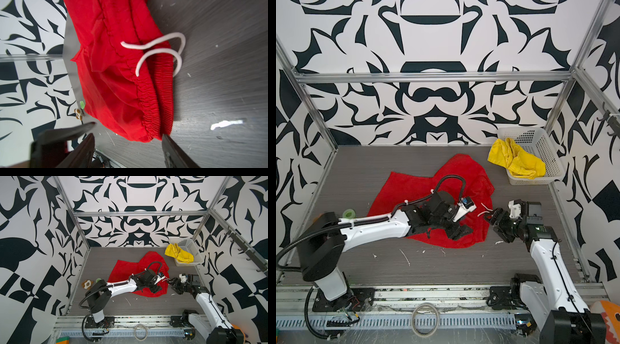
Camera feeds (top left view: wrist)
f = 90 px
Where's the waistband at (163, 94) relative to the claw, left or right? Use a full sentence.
The waistband at (163, 94) lies to the gripper's right.
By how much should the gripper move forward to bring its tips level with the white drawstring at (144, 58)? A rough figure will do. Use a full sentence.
Only counting the approach direction, the white drawstring at (144, 58) is forward of the fingertip plane by 8 cm.
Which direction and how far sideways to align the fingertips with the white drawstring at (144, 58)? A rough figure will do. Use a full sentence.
Taken left-right from the claw, the white drawstring at (144, 58) is located 3 cm to the right.
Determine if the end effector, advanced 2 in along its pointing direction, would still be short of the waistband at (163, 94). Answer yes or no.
yes
